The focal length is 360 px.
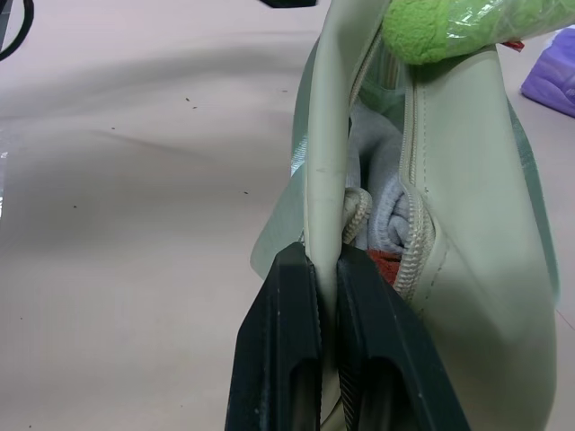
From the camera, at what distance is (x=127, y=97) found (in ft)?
1.22

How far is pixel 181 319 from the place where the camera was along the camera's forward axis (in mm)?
222

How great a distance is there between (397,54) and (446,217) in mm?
58

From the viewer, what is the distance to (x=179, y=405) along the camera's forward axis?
19.2 cm

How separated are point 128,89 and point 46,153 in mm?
114

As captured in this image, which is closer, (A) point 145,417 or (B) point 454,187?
(B) point 454,187

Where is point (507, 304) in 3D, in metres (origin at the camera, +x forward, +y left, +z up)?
(0.085, -0.054, -0.022)

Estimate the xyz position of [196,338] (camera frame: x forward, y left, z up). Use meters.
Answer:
(0.216, 0.052, -0.075)

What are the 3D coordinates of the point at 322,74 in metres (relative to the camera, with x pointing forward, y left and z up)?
(0.094, -0.011, 0.037)

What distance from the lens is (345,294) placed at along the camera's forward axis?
69 millimetres

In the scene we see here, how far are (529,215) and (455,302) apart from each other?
31 millimetres

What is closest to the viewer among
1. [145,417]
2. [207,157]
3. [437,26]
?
[437,26]

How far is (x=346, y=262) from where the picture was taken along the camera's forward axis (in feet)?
0.25

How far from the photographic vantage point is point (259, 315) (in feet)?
0.22

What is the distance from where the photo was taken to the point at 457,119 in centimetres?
11.3

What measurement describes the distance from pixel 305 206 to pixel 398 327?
0.109 ft

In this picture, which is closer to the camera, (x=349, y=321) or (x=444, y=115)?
(x=349, y=321)

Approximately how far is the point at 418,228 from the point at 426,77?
0.198ft

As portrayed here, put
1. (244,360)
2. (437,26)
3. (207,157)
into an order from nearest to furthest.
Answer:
(244,360), (437,26), (207,157)

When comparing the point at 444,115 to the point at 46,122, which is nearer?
the point at 444,115

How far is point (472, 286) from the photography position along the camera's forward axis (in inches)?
3.42

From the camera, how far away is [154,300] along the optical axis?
229 millimetres

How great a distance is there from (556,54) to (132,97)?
18.14 inches
